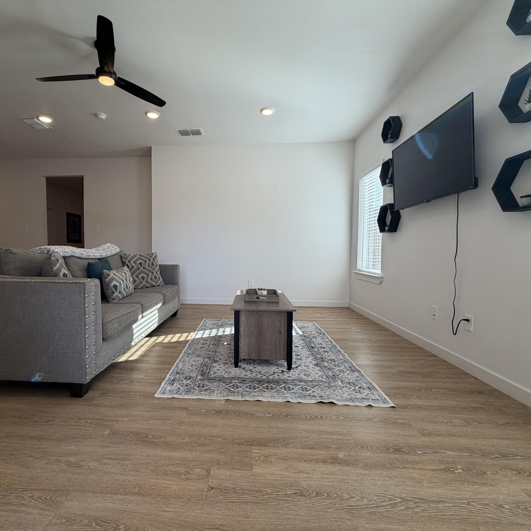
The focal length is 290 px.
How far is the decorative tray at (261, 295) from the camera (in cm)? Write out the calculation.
Edges: (244, 294), (278, 294)
Real span ≈ 33.3 cm
Span in the image = 278 - 244 = 34 px
Depth = focal length × real span / span in the image = 290 × 33.3 / 34 = 284.0 cm
